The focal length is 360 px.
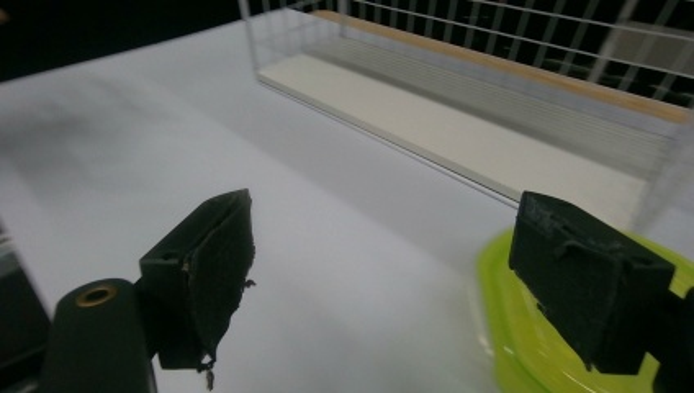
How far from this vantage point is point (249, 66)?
47.1cm

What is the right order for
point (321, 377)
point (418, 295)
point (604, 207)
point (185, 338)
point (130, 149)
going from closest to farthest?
point (185, 338) → point (321, 377) → point (418, 295) → point (604, 207) → point (130, 149)

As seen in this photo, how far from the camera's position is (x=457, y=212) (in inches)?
10.62

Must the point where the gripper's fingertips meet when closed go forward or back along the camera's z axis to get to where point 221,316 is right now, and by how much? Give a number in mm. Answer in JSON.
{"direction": "back", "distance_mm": 37}

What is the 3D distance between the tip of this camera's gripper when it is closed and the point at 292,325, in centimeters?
11.9

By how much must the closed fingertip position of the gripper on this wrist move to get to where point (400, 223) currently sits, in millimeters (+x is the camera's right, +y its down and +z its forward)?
(31, 14, 149)

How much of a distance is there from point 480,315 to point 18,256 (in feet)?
0.989

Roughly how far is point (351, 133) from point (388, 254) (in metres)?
0.152

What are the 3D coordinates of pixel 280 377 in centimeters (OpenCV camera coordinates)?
(-3.4, 9.3, 18.1)

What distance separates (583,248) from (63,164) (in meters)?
0.387

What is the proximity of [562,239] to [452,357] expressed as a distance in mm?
136

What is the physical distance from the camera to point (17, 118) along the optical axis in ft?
1.217

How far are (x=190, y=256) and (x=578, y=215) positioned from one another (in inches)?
3.27

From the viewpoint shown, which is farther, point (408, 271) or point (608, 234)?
point (408, 271)

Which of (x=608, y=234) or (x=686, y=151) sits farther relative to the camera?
(x=686, y=151)

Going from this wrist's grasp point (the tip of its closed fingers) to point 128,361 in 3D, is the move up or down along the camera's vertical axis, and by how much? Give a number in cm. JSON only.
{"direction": "down", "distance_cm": 1.6}

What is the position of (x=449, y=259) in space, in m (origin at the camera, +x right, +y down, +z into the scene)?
(0.068, 0.042, 0.237)

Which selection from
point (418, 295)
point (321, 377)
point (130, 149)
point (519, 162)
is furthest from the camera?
point (130, 149)

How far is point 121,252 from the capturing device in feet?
0.787

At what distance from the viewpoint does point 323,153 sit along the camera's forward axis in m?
0.326

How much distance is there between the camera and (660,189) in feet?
0.873

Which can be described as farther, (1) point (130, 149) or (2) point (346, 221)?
(1) point (130, 149)

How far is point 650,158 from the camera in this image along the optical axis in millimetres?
293

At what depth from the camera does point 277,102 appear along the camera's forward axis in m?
0.398

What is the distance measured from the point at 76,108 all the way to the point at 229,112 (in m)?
0.171

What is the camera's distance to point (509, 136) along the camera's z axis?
1.044 feet

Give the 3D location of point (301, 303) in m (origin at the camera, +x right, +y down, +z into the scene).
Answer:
(-0.026, 0.064, 0.212)
